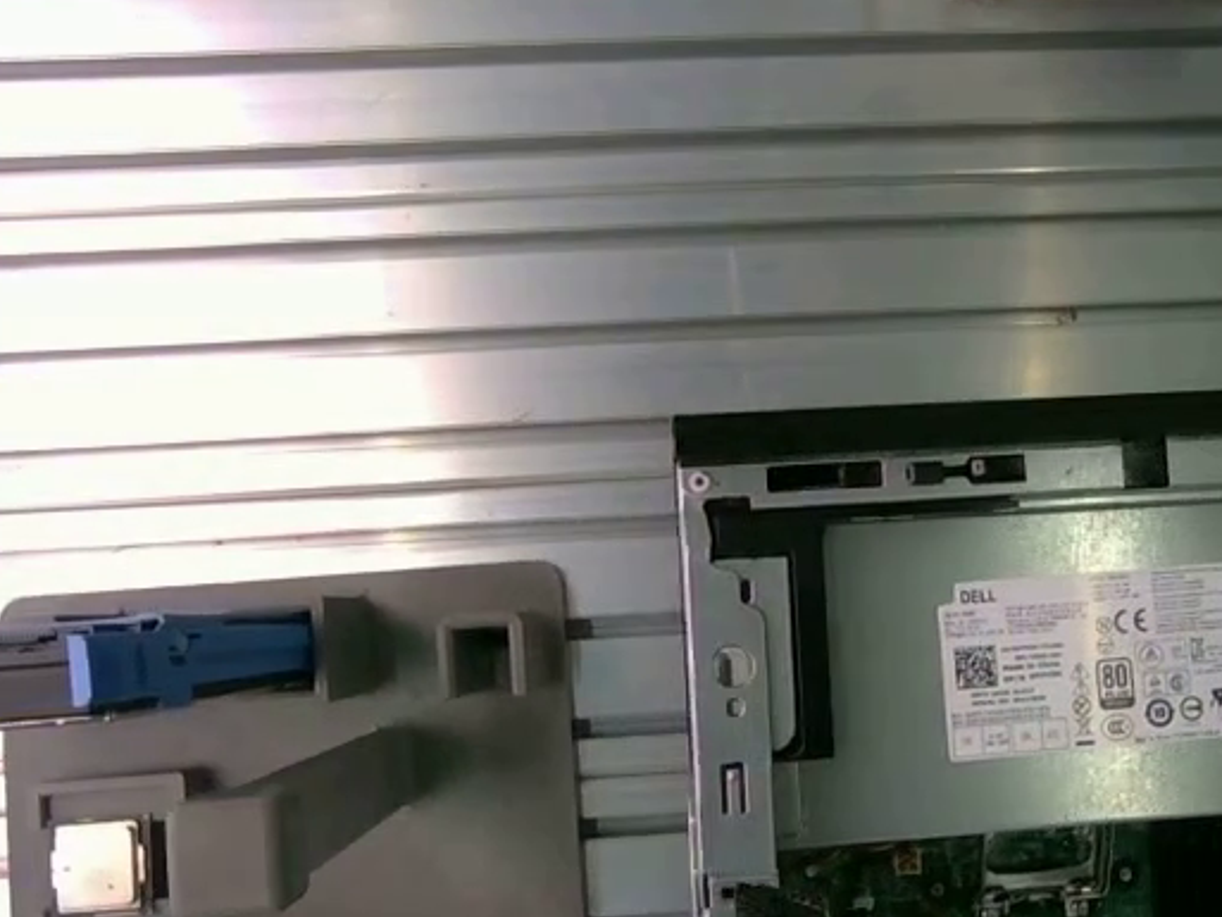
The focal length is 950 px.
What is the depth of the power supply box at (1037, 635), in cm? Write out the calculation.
Real size ≈ 7.5 cm
Opposite edges: (1028, 510), (1053, 824)
Size in the image = √((1053 - 1028)² + (824 - 510)²) = 315 px
Depth = focal length × real size / size in the image = 950 × 7.5 / 315 = 22.6 cm
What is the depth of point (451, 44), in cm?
38.2
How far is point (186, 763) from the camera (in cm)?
35.8
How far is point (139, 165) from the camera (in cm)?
37.6
